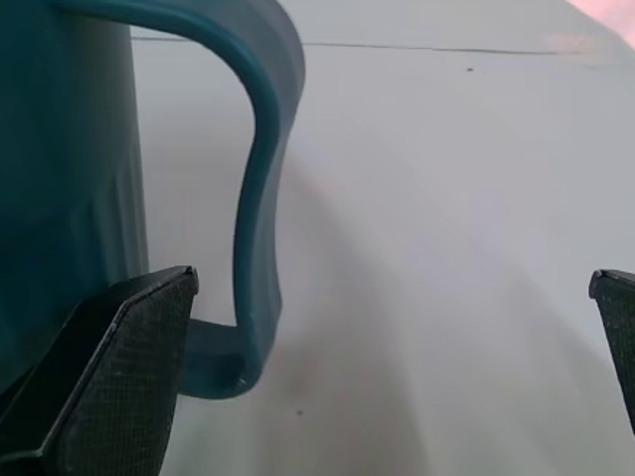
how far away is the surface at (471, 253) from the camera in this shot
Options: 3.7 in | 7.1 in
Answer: 7.1 in
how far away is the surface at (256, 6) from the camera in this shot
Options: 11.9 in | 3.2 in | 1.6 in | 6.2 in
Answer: 3.2 in
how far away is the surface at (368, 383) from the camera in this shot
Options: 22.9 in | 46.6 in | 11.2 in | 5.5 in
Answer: 5.5 in
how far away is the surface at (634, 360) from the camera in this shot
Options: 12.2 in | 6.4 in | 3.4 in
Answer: 3.4 in
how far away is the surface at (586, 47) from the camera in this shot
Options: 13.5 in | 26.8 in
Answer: 13.5 in
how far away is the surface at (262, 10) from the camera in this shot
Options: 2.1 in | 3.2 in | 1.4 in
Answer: 3.2 in
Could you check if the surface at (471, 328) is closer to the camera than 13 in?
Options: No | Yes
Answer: Yes
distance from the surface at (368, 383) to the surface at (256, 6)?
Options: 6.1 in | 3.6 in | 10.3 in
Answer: 3.6 in
